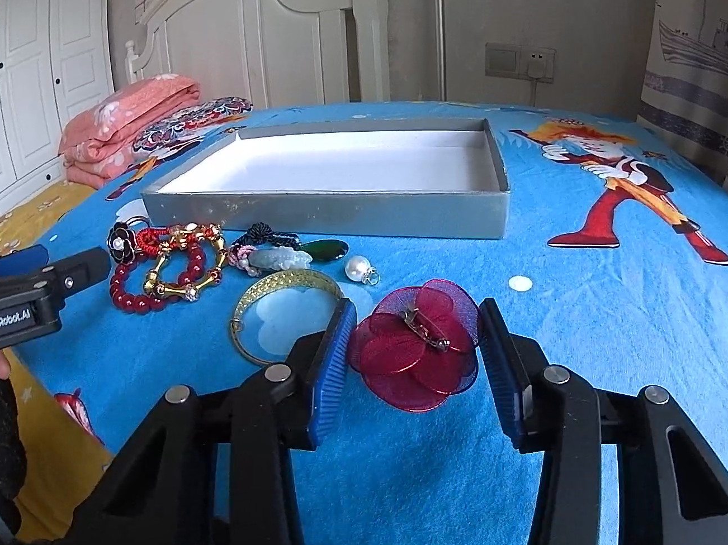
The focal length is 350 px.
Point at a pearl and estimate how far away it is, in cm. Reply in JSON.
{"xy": [358, 270], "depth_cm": 17.5}
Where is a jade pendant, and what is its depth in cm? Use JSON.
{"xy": [279, 259], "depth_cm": 17.2}
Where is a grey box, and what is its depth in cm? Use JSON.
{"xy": [324, 210], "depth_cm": 20.8}
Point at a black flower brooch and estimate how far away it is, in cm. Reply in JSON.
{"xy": [121, 241], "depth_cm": 17.4}
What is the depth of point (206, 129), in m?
0.502
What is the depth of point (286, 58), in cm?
92.3
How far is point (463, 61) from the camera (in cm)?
80.9
